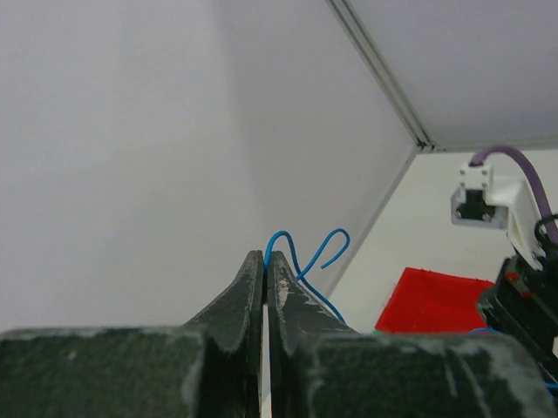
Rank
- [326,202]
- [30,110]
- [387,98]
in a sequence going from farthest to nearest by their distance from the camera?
[387,98] > [326,202] > [30,110]

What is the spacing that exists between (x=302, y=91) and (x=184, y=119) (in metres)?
0.26

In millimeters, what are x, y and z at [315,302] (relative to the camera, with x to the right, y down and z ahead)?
(9, 23, 93)

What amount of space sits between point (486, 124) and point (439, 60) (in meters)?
0.18

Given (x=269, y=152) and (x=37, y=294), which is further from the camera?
(x=269, y=152)

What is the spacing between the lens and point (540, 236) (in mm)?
270

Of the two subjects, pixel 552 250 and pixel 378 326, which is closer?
pixel 552 250

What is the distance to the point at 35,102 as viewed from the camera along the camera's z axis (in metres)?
0.52

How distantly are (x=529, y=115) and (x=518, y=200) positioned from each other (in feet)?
2.02

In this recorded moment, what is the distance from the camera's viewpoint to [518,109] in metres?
0.76

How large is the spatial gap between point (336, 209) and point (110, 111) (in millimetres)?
497

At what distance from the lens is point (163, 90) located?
2.012ft

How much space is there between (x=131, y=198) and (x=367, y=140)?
544 mm

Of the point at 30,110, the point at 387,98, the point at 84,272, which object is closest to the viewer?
the point at 30,110

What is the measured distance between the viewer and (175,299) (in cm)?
65.3

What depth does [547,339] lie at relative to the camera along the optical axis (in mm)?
247

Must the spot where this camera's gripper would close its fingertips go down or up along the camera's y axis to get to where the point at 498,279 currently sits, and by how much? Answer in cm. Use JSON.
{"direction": "down", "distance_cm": 3.0}

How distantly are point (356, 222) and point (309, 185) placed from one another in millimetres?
164

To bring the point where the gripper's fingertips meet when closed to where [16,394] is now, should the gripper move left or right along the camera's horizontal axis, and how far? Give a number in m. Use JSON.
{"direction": "left", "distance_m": 0.017}

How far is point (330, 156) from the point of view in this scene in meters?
0.82

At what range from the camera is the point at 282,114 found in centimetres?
74.5

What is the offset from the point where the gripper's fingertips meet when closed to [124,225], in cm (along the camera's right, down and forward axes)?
(-24.3, 0.7, 44.8)

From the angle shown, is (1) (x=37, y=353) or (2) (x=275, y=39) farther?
(2) (x=275, y=39)

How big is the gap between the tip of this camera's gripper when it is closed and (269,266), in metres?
0.03

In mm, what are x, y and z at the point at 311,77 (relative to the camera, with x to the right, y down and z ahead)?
(67, -272, 778)

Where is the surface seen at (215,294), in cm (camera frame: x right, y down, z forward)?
(-11.8, 15.9, 69.6)

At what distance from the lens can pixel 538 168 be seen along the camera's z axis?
27.10 inches
